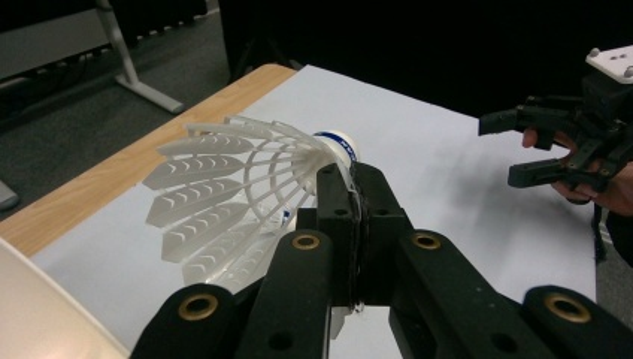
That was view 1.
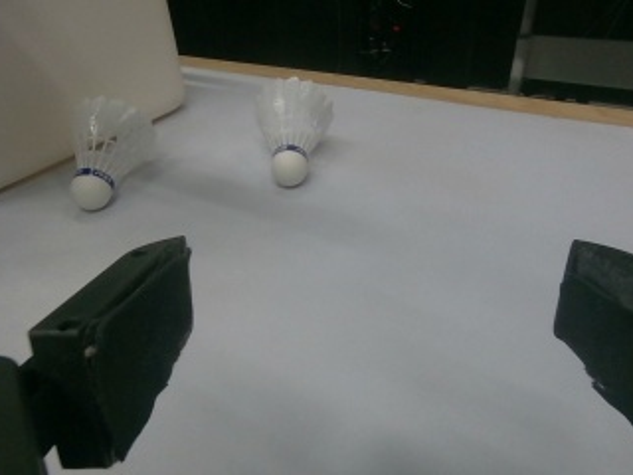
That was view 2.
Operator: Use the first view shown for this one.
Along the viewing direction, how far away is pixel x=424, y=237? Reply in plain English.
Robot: Roughly 0.08 m.
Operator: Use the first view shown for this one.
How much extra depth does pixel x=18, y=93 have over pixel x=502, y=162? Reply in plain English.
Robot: Approximately 1.21 m.
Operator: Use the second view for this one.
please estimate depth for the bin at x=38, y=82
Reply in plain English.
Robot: The depth is 0.32 m.
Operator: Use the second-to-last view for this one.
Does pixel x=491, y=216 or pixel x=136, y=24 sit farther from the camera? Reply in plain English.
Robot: I'd go with pixel x=136, y=24.
